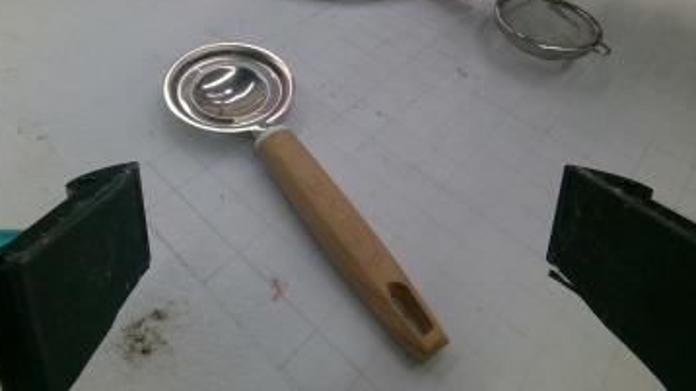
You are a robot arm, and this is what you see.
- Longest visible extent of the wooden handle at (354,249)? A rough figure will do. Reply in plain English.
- The longest visible dimension of the wooden handle at (354,249) is 122 mm.
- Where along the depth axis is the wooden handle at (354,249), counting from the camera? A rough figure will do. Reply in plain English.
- From the look of it, the wooden handle at (354,249) is 177 mm from the camera.
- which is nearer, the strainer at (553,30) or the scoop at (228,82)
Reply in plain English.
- Comparing the strainer at (553,30) and the scoop at (228,82), the smaller distance from the camera belongs to the scoop.
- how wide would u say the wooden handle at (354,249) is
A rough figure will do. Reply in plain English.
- Measured across, the wooden handle at (354,249) comes to 21 mm.
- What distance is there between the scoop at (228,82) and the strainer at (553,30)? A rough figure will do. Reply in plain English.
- As the crow flies, the scoop at (228,82) to the strainer at (553,30) is 248 mm.
